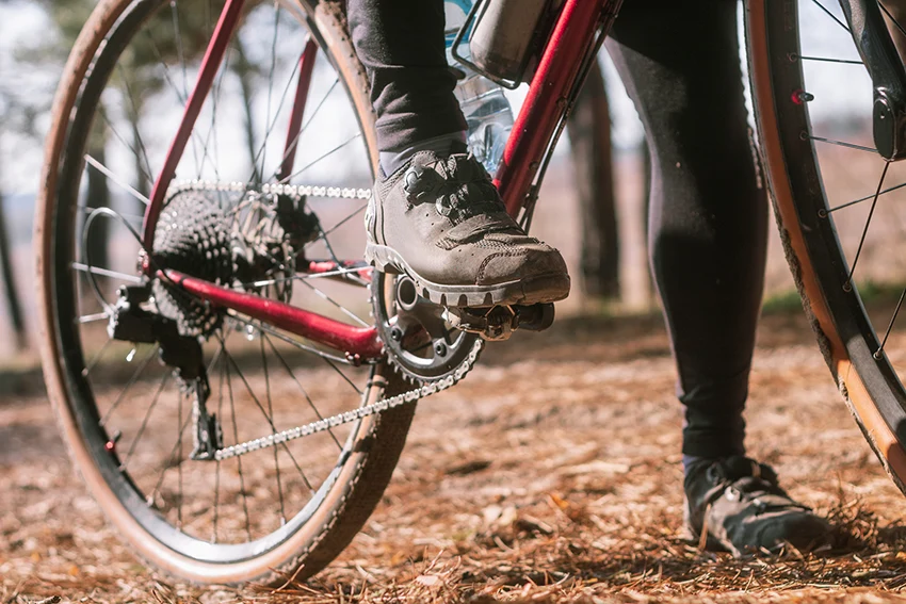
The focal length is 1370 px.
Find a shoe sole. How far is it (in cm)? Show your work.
Location: (473, 292)
Edges: (365, 258), (563, 298)
Apparent size = √((563 − 365)² + (298 − 258)²) = 202 px
Physical size ≈ 20.0 cm
Depth = focal length × physical size ÷ apparent size = 1370 × 20.0 ÷ 202 = 135.6 cm
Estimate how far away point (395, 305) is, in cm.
150.6
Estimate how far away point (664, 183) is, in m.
1.687
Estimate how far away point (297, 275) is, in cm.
172.9
